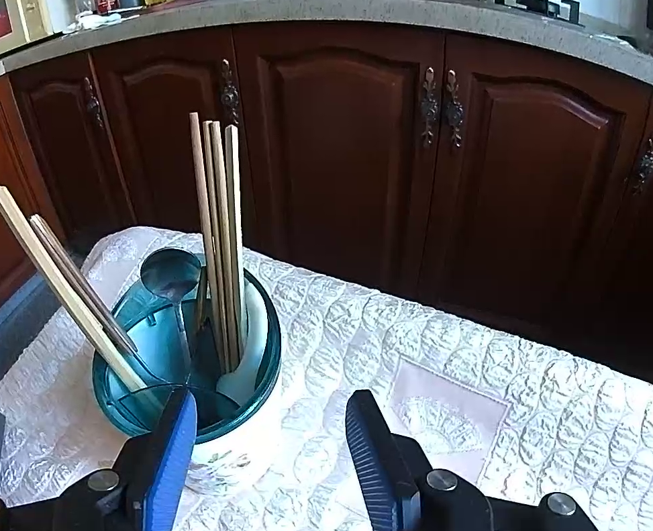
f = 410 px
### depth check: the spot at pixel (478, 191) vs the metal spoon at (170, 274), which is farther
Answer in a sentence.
The spot at pixel (478, 191) is the farther one.

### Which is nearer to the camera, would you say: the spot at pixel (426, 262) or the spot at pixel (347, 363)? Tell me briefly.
Looks like the spot at pixel (347, 363).

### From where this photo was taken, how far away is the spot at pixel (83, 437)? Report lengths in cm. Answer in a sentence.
That's 29.3cm.

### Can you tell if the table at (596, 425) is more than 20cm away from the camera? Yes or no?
Yes

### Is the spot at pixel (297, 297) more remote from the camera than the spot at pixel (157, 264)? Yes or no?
Yes

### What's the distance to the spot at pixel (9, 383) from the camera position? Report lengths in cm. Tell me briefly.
Roughly 32.5cm from the viewpoint.

